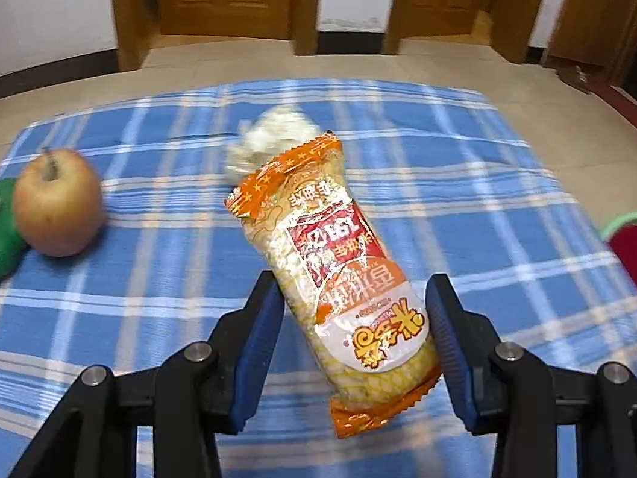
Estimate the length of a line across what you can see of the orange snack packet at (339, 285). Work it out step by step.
True span: about 3.5 cm
Edge pixels: (291, 309), (391, 261)
Span in the image = sqrt((391 - 291)^2 + (309 - 261)^2) = 111 px
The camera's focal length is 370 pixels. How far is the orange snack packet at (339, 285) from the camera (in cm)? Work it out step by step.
Depth = focal length * true span / span in the image = 370 * 3.5 / 111 = 11.7 cm
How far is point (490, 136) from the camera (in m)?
0.355
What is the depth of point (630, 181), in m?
1.341
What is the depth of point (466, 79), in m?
1.786
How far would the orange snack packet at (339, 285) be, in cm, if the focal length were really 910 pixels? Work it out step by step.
Depth = focal length * true span / span in the image = 910 * 3.5 / 111 = 28.7 cm
